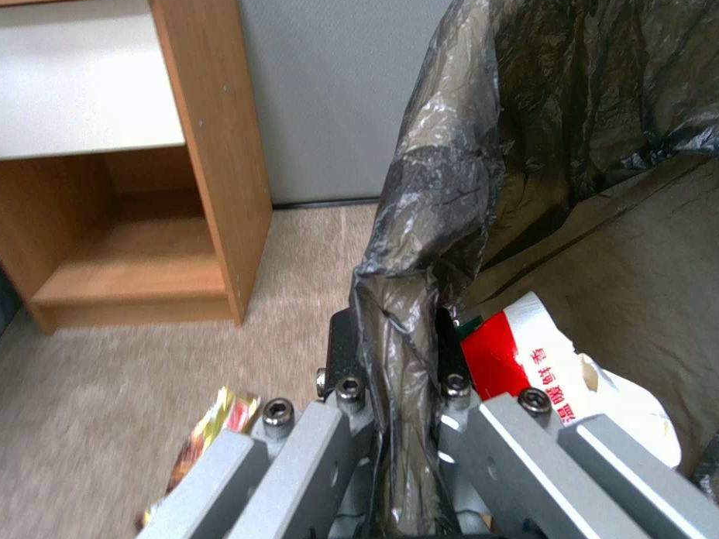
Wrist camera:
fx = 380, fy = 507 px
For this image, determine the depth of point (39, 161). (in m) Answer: around 0.613 m
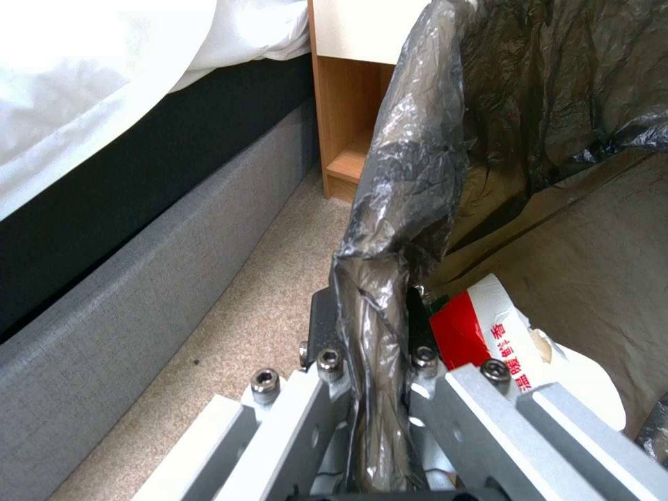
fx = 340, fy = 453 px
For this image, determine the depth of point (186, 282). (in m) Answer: around 0.486 m
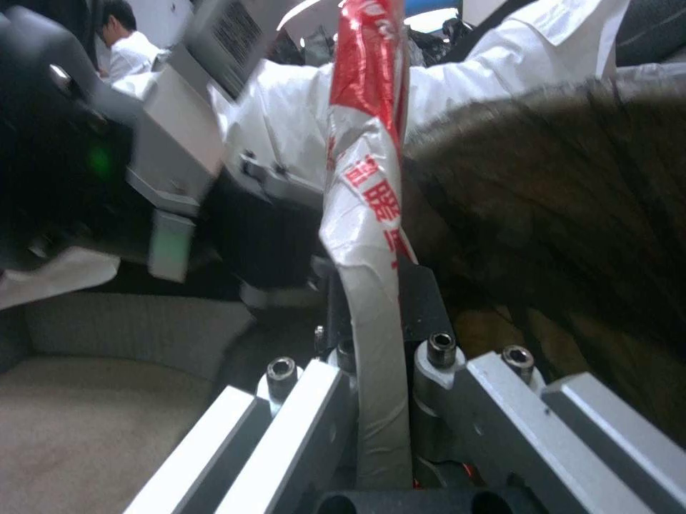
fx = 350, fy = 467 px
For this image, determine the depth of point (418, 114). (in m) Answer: around 0.453 m
